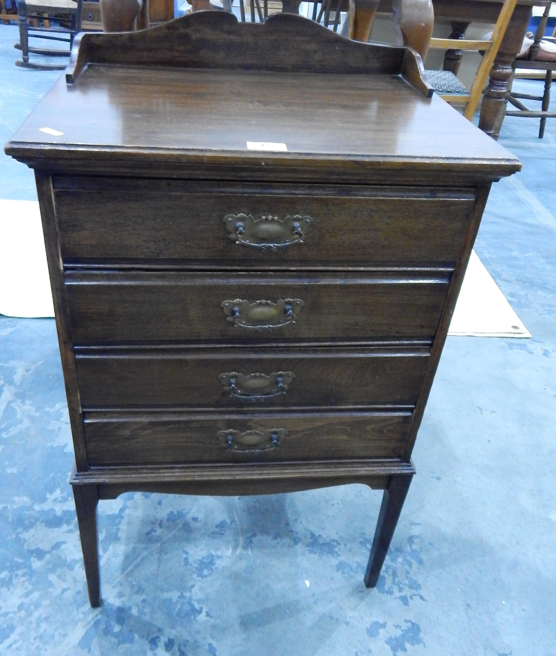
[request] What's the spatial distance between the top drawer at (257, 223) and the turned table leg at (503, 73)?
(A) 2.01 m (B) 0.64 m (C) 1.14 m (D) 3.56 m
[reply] A
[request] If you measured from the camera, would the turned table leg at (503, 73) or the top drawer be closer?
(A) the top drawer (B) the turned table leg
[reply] A
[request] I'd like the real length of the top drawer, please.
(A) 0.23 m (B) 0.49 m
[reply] B
